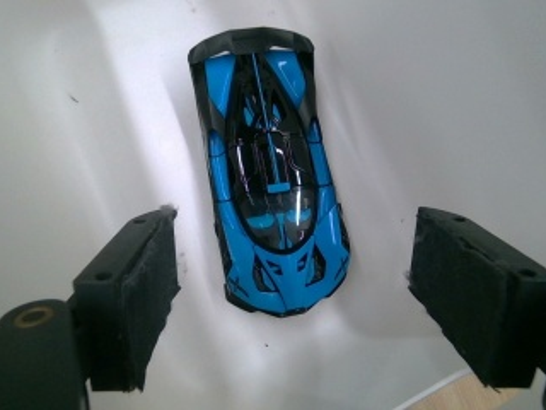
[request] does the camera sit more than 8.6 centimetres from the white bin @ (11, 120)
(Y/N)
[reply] Y.
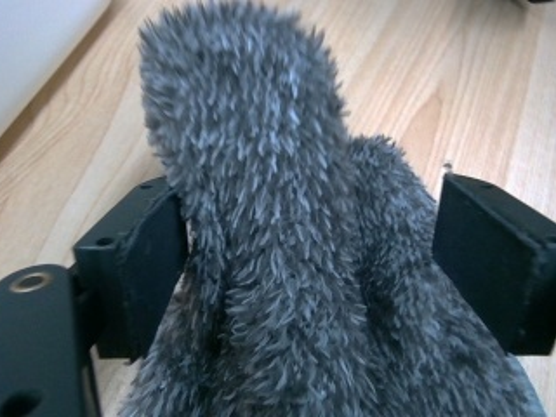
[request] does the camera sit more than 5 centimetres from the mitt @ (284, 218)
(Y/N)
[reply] Y.
